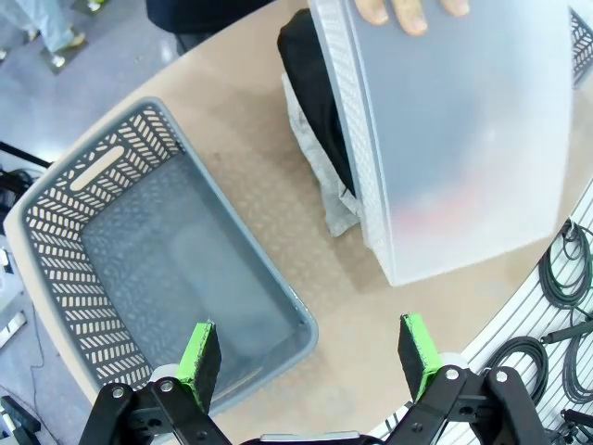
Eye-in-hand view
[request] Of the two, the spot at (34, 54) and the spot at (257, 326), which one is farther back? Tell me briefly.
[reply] The spot at (34, 54), I'd say.
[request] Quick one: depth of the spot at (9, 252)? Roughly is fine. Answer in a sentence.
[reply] It's roughly 129 centimeters from the lens.
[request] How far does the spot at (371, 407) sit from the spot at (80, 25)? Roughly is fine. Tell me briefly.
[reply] About 246 centimeters, straight-line.
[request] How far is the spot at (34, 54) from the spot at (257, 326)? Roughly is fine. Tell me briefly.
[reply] ~244 centimeters
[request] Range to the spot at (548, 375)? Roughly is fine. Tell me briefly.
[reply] 49 centimeters.
